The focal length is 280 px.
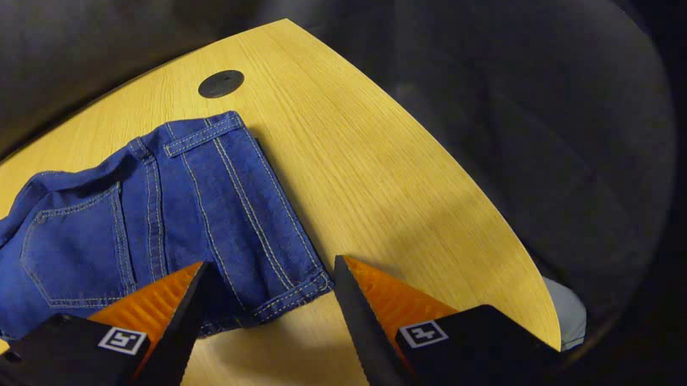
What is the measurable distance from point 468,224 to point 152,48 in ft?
1.452

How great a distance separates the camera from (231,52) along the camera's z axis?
0.301 meters

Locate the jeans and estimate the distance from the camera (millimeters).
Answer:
(185, 216), 152 millimeters

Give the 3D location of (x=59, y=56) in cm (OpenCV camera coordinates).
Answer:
(-37.1, -20.0, 16.4)

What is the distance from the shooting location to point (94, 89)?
249 mm

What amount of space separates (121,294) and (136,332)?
9.9 centimetres

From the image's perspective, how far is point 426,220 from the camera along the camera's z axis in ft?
0.584

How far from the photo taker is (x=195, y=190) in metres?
0.162

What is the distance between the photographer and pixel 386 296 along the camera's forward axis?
0.112 meters

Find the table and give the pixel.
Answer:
(406,184)

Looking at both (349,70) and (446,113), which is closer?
(349,70)

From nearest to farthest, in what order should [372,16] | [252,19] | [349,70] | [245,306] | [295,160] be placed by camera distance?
1. [245,306]
2. [295,160]
3. [349,70]
4. [252,19]
5. [372,16]

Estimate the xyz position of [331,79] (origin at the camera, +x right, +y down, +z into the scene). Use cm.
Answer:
(-0.8, -13.3, 26.2)

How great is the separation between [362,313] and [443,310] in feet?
0.111

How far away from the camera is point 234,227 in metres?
0.151

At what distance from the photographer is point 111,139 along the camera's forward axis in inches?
8.61

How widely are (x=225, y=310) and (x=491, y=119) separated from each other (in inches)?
24.43

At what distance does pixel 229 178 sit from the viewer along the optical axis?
169 mm

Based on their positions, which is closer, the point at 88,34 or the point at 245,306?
the point at 245,306
